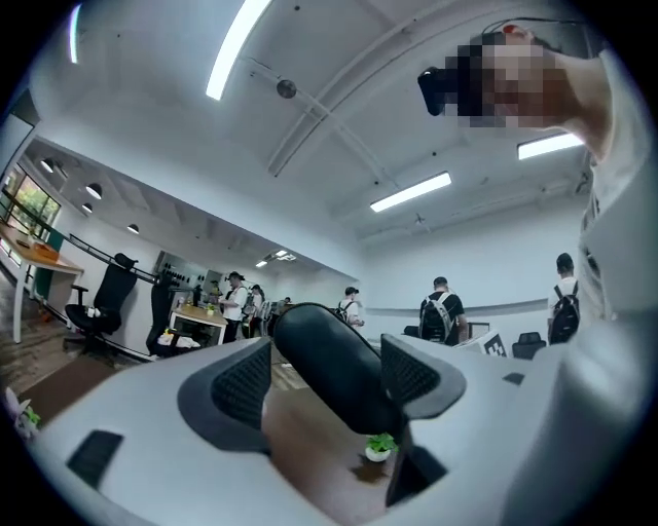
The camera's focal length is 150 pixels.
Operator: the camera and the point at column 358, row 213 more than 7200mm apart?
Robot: no
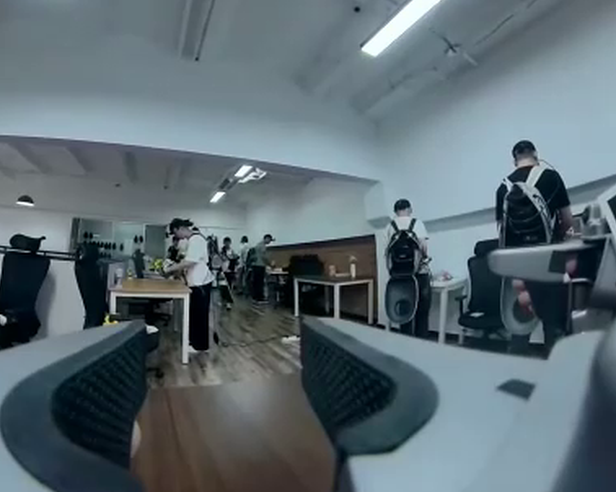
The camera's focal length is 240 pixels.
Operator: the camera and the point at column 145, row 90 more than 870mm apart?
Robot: yes
